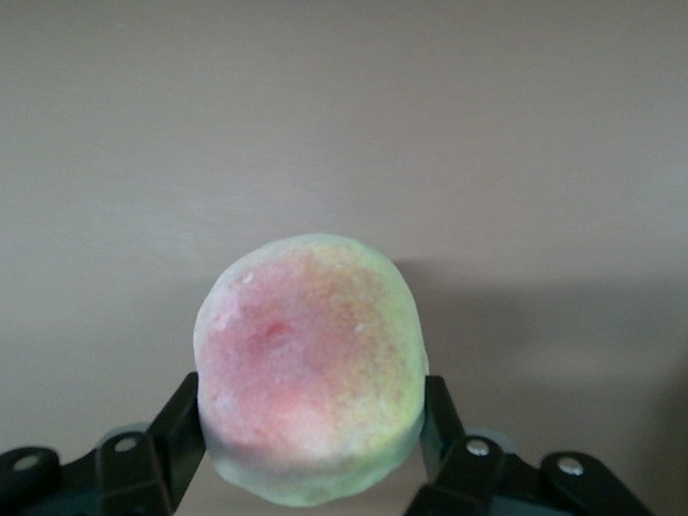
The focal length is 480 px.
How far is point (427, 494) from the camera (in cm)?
9.0
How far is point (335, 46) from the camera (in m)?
0.26
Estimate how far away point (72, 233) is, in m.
0.26
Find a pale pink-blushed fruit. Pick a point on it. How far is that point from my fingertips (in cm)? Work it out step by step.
Where the fingertips would meet: pixel (319, 395), depth ≈ 16.4 cm
Pale pink-blushed fruit: pixel (311, 355), depth ≈ 12.0 cm
Forward = object depth − fingertip depth = 12.0 − 16.4 = -4.4 cm
Right of the fingertips ≈ 0.1 cm
Down from the fingertips ≈ -2.6 cm
Total distance = √(forward² + right² + down²) = √((-4.4)² + 0.1² + (-2.6)²) = 5.1 cm
